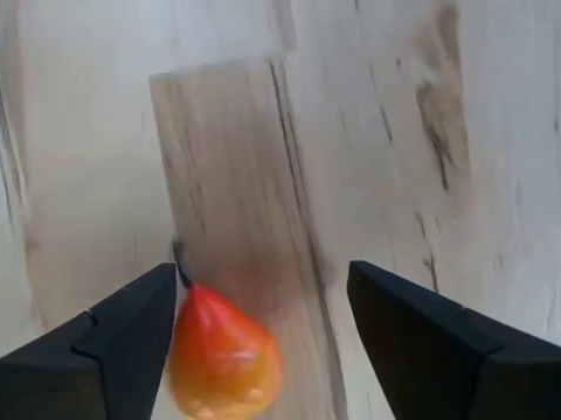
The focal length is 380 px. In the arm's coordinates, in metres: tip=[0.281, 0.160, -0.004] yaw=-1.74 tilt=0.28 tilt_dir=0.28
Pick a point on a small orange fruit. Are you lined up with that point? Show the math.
Small orange fruit: pixel (216, 352)
Going straight down, the gripper lands at: (269, 270)
Error right in the picture ≈ -0.013 m
Error up in the picture ≈ -0.016 m
Picture right, in the arm's axes = (cos(yaw), sin(yaw)) = (cos(-1.74), sin(-1.74)) = (-0.168, -0.986)
Picture up, in the arm's axes = (-sin(yaw), cos(yaw)) = (0.986, -0.168)
Move = error right · picture right + error up · picture up = -0.013 · (-0.168, -0.986) + (-0.016) · (0.986, -0.168) = (-0.014, 0.016) m
Goal = tip + move = (0.281, 0.160) + (-0.014, 0.016) = (0.267, 0.176) m
Distance to move = √((-0.014)² + 0.016²) = 0.021 m
Lined up (within 0.02 m)? 0.021 ≥ 0.02, so no
